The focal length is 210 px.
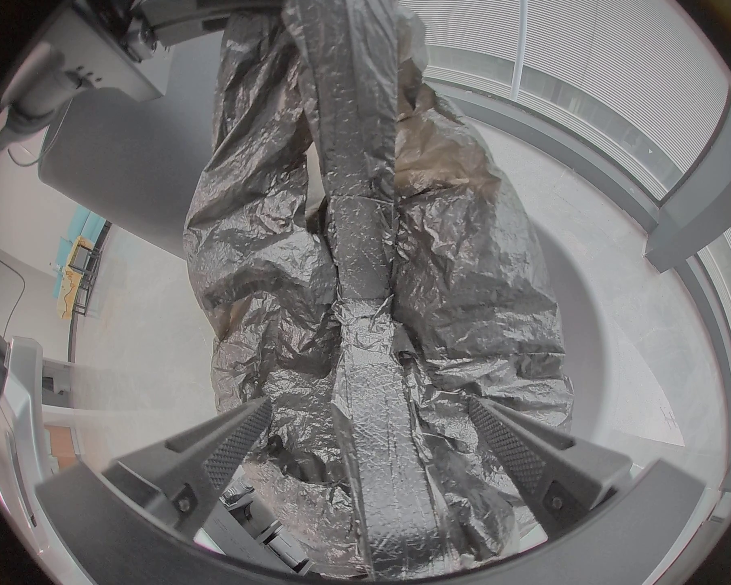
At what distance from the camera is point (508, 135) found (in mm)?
360

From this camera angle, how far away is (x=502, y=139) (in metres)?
0.361

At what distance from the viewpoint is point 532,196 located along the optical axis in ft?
1.010

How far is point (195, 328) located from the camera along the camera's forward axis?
45.4 cm

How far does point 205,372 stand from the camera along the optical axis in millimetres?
399

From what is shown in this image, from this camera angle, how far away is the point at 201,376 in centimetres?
39.7

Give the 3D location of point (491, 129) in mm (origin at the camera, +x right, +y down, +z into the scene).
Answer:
(301, -392, 377)

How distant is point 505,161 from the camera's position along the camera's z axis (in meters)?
0.345

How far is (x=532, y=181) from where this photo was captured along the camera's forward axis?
1.034 ft

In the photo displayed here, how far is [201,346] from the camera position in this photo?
1.410 ft
